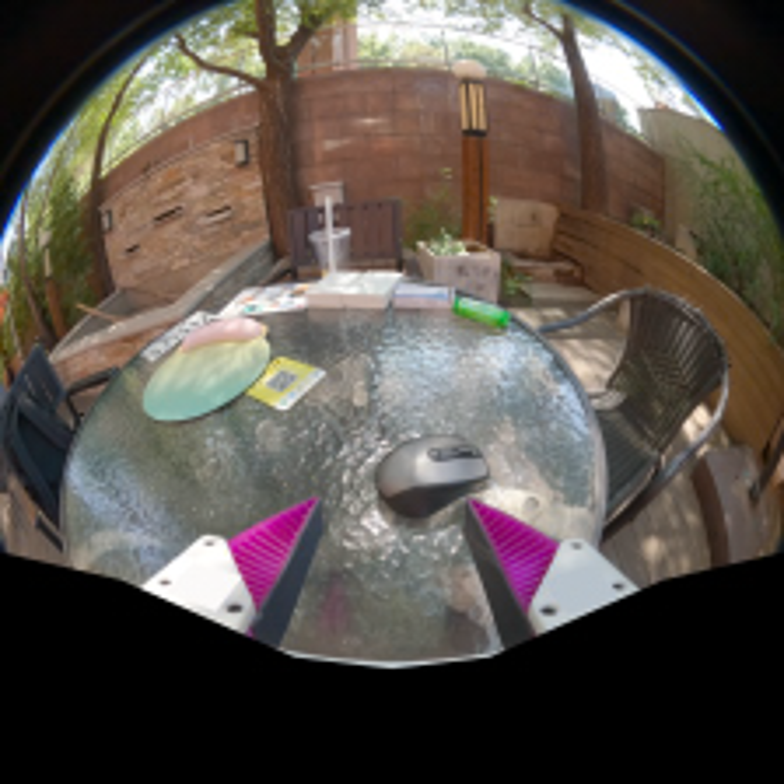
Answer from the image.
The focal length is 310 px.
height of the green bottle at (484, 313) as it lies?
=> approx. 0.8 inches
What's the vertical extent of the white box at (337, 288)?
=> approx. 1.2 inches
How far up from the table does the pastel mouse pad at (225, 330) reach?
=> approx. 1.1 inches
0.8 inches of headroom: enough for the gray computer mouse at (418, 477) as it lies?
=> nope
